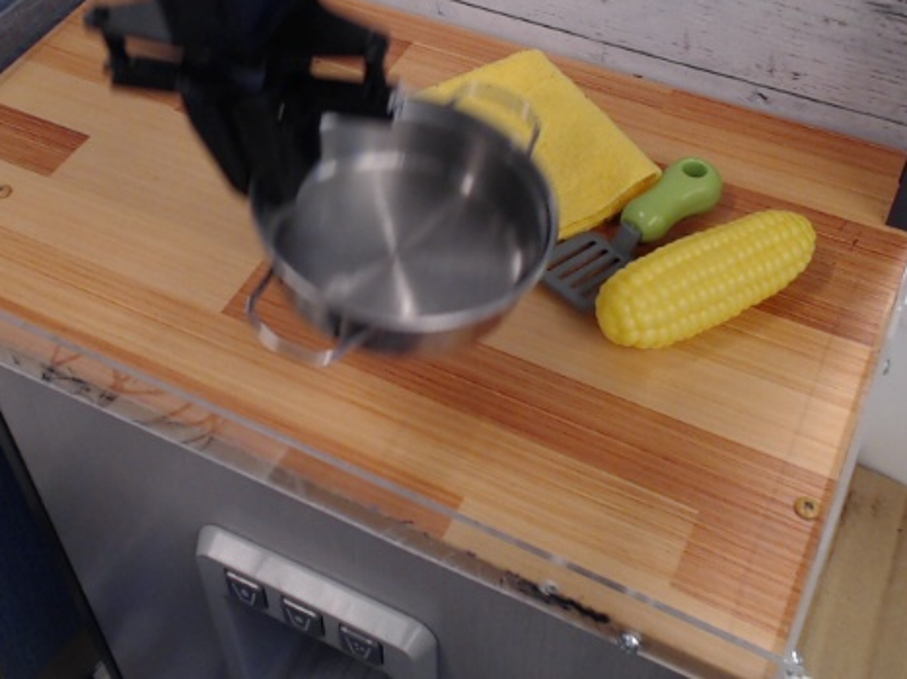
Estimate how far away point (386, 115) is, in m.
0.352
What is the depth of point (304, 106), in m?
0.362
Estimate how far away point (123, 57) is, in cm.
38.2
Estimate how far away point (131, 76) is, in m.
0.384
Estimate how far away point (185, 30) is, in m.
0.347
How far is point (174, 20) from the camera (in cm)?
34.6
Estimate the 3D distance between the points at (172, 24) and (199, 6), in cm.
1.4
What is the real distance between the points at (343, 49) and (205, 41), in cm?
4.3
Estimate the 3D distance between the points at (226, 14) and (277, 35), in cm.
1.8
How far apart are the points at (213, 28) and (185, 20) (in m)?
0.009
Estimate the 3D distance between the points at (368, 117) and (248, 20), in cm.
4.6
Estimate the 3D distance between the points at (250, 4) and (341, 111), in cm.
4.3
